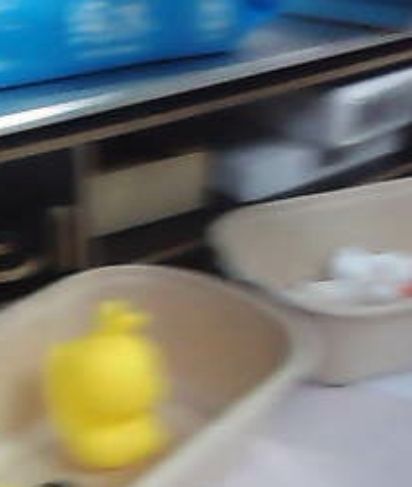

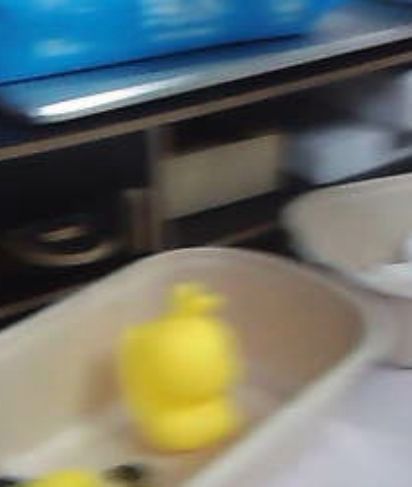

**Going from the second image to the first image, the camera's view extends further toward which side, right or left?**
right

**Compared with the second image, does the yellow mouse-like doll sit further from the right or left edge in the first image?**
right

